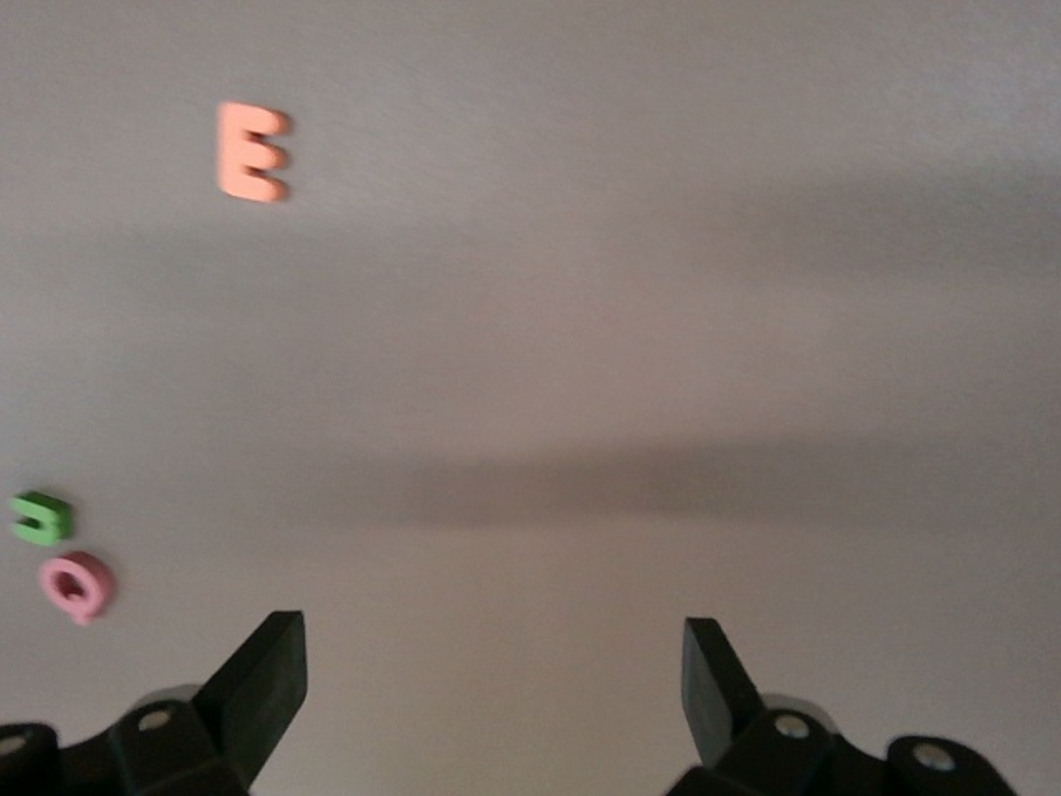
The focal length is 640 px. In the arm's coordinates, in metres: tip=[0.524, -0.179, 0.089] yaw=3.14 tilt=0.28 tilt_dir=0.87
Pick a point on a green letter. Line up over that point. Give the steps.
Green letter: pixel (40, 518)
Spot straight below the gripper: (553, 489)
Offset right in the picture ≈ -0.249 m
Offset up in the picture ≈ -0.028 m
Picture right, in the arm's axes = (cos(yaw), sin(yaw)) = (cos(3.14), sin(3.14)) = (-1.000, 0.002)
Picture up, in the arm's axes = (-sin(yaw), cos(yaw)) = (-0.002, -1.000)
Move = offset right × picture right + offset up × picture up = -0.249 × (-1.000, 0.002) + (-0.028) × (-0.002, -1.000) = (0.249, 0.028) m
New position = tip + move = (0.524, -0.179) + (0.249, 0.028) = (0.773, -0.151) m
Length of the move = √(0.249² + 0.028²) = 0.251 m
Lined up before moving (within 0.02 m)? 0.251 ≥ 0.02, so no
